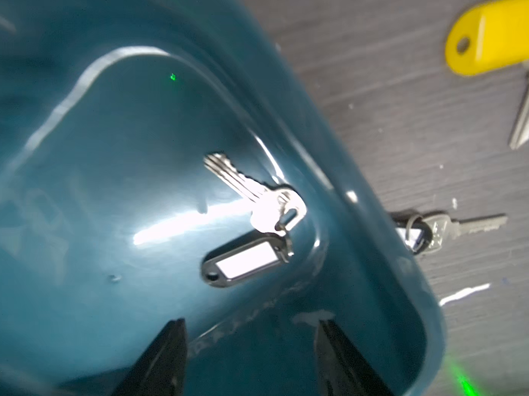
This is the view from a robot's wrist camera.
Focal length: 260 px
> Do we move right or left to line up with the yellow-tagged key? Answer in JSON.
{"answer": "right"}
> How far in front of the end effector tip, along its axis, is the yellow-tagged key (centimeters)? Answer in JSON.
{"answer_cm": 4.4}
